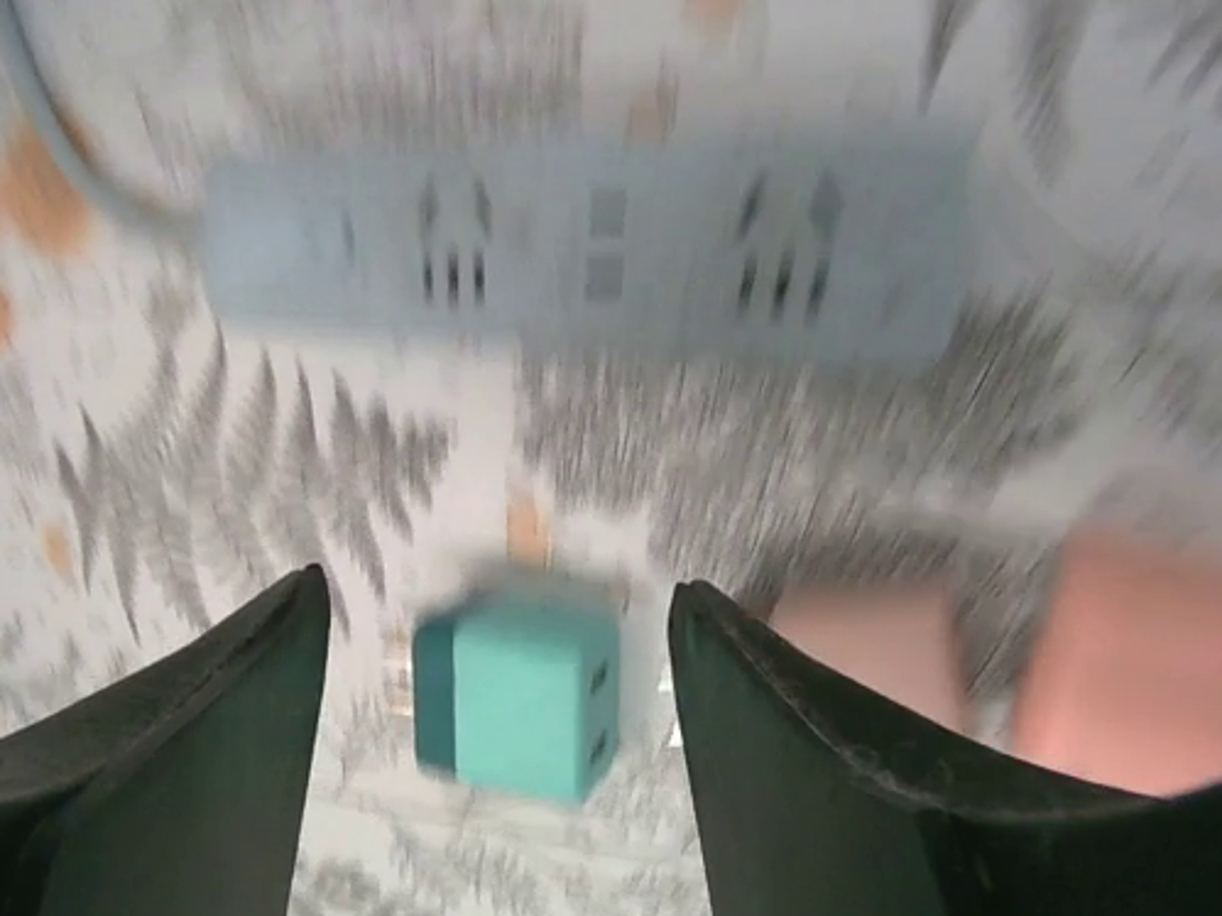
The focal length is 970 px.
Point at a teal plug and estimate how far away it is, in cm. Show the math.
Location: (500, 603)
Edges: (415, 698), (618, 698)
Span in pixels = 618 − 415 = 203 px
Actual span ≈ 4.9 cm
Distance = focal length × actual span / span in pixels = 970 × 4.9 / 203 = 23.4 cm
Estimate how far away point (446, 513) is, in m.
0.25
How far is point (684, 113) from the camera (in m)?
0.21
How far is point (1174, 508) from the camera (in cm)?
17.7
